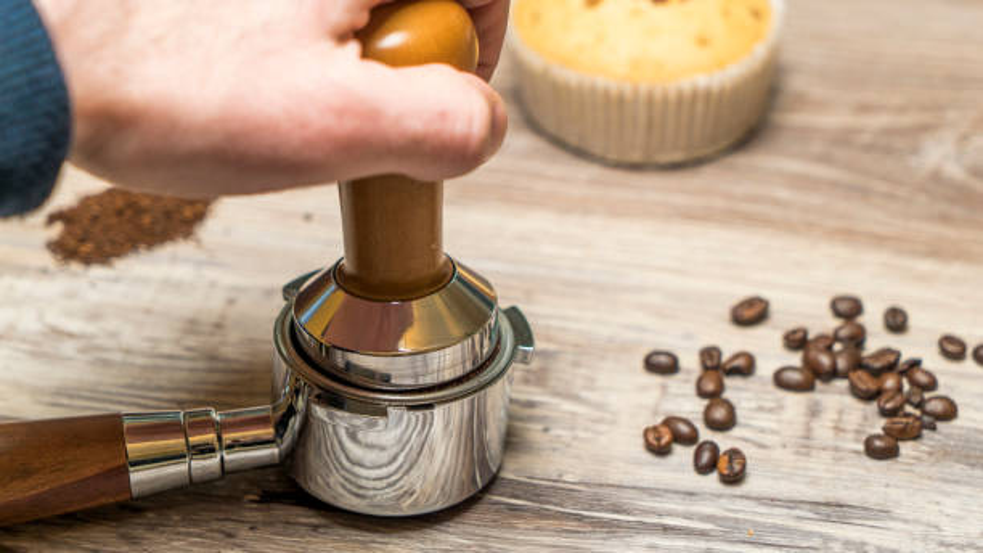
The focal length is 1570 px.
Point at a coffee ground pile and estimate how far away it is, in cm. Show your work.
Position in the image: (122, 225)
Opposite edges: (48, 241), (208, 209)
Size in pixels = √((208 − 48)² + (241 − 209)²) = 163 px
True size ≈ 5.4 cm
Depth = focal length × true size / size in pixels = 1570 × 5.4 / 163 = 52.0 cm
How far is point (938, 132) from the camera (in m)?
0.592
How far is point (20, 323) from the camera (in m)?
0.476
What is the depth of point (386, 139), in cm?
33.5
